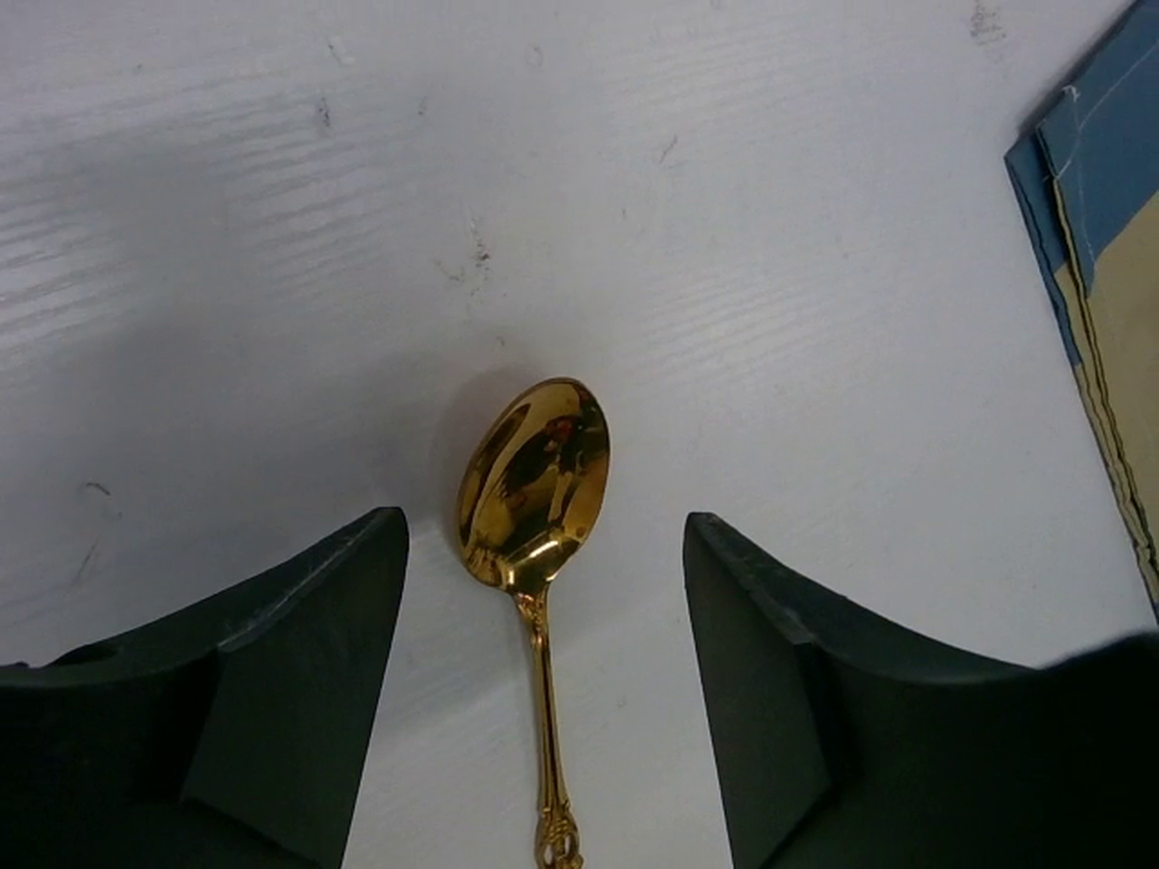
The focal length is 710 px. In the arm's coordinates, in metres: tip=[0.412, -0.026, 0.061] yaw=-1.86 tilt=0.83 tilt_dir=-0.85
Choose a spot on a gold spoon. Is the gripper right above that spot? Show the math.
Gold spoon: at (536, 471)
Spot straight below the gripper: (516, 508)
Error right in the image ≈ 0.005 m
Error up in the image ≈ 0.009 m
Image right, in the arm's axes = (cos(yaw), sin(yaw)) = (cos(-1.86), sin(-1.86)) = (-0.285, -0.958)
Image up, in the arm's axes = (-sin(yaw), cos(yaw)) = (0.958, -0.285)
Move = error right × image right + error up × image up = 0.005 × (-0.285, -0.958) + 0.009 × (0.958, -0.285) = (0.007, -0.007) m
New position = tip + move = (0.412, -0.026) + (0.007, -0.007) = (0.419, -0.033) m
Distance to move = √(0.007² + (-0.007)²) = 0.010 m
Lined up (within 0.02 m)? 0.010 < 0.02, so yes
